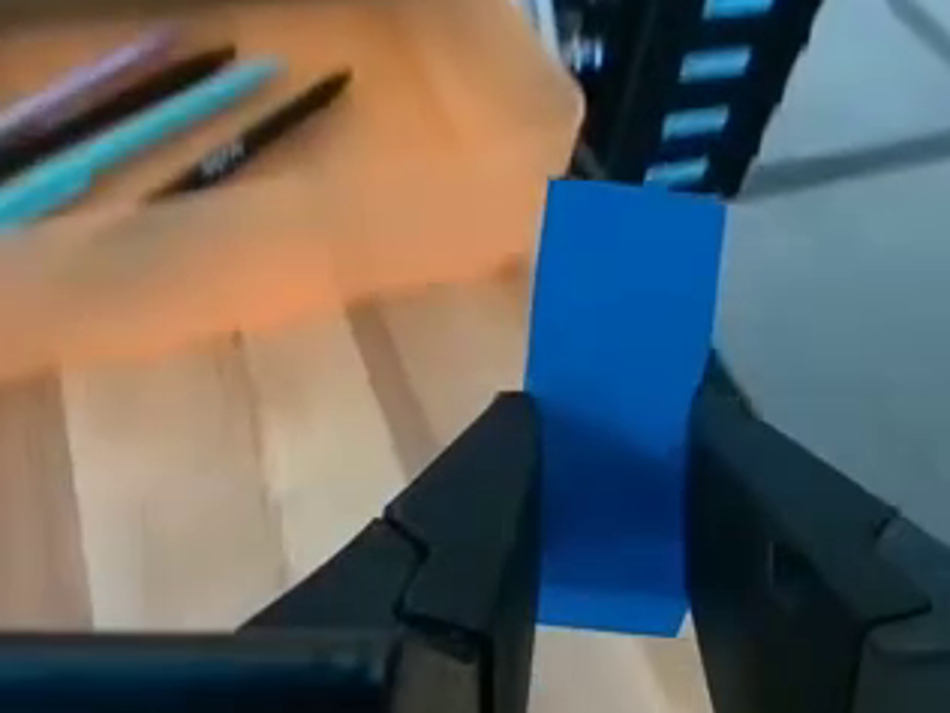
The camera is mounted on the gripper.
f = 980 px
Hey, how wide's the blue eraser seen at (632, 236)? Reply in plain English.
The blue eraser seen at (632, 236) has a width of 1.6 centimetres.

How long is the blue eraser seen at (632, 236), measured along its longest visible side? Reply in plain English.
In real life, the blue eraser seen at (632, 236) is about 4.5 centimetres long.

